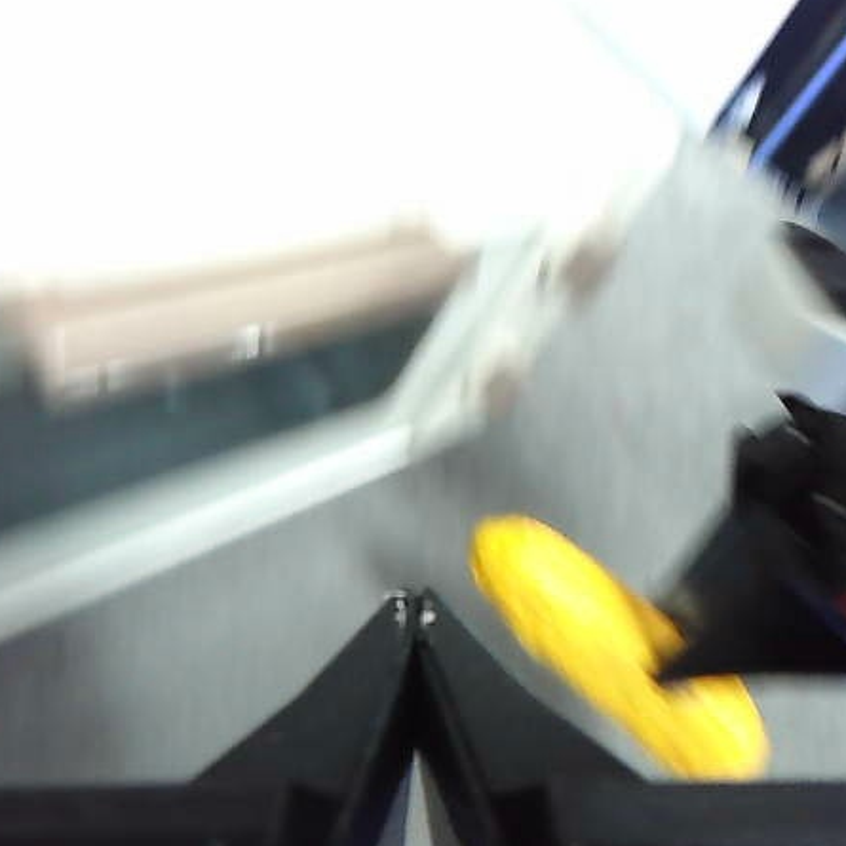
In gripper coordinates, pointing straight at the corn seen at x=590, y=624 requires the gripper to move down.
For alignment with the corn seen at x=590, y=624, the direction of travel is right.
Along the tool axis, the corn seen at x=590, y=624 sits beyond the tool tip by 14.1 centimetres.
